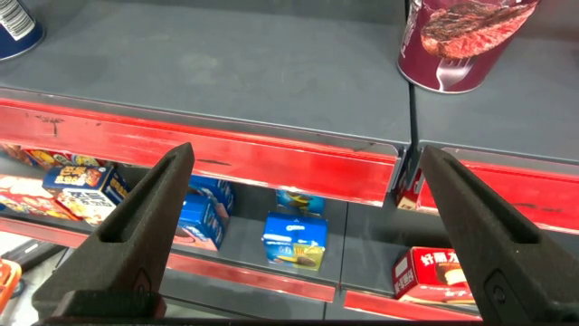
Not the pixel distance, the real one: how far is the spot at pixel (510,71) from the spot at pixel (441,261)?
About 0.314 metres.
Say the depth of the spot at pixel (510,71).
It's 0.231 metres away.
nearer the camera? the spot at pixel (526,60) or the spot at pixel (428,271)
I'd say the spot at pixel (526,60).
Give me the range from the camera to the spot at pixel (441,261).
About 0.445 metres from the camera.
Depth to the spot at pixel (104,195), please.
Somewhere near 0.519 metres.
